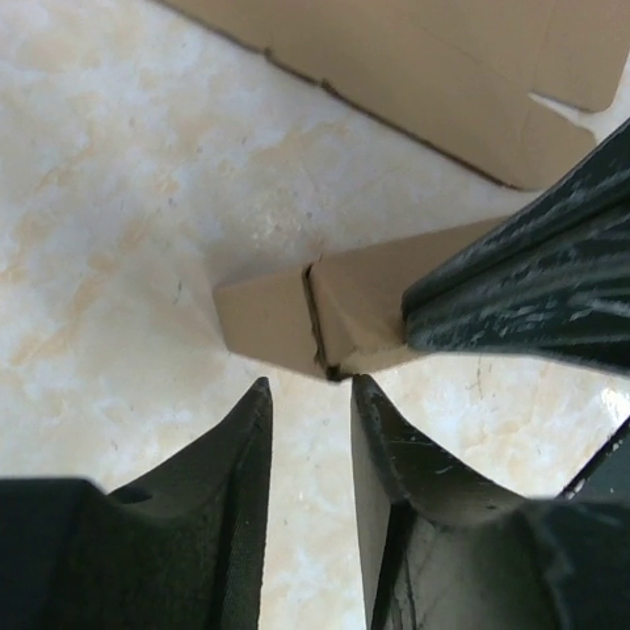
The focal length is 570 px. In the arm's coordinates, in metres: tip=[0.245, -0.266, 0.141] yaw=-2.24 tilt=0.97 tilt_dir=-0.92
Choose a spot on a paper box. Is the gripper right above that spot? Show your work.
Paper box: at (311, 318)
Where the gripper would land: (315, 388)
Error right in the picture ≈ -0.003 m
Error up in the picture ≈ 0.018 m
Picture right, in the arm's axes = (cos(yaw), sin(yaw)) = (cos(-2.24), sin(-2.24)) = (-0.620, -0.784)
Picture up, in the arm's axes = (-sin(yaw), cos(yaw)) = (0.784, -0.620)
Move = error right · picture right + error up · picture up = -0.003 · (-0.620, -0.784) + 0.018 · (0.784, -0.620) = (0.016, -0.009) m
New position = tip + move = (0.245, -0.266) + (0.016, -0.009) = (0.261, -0.275) m
Distance to move = √(0.016² + (-0.009)²) = 0.018 m
Lined up (within 0.02 m)? 0.018 < 0.02, so yes
